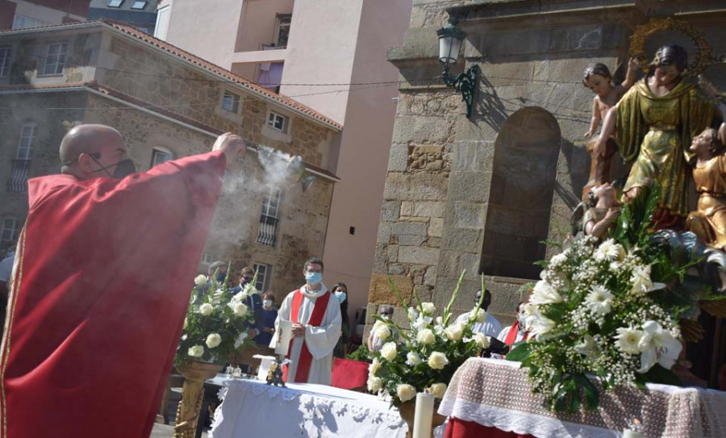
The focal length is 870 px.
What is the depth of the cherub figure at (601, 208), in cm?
595.7
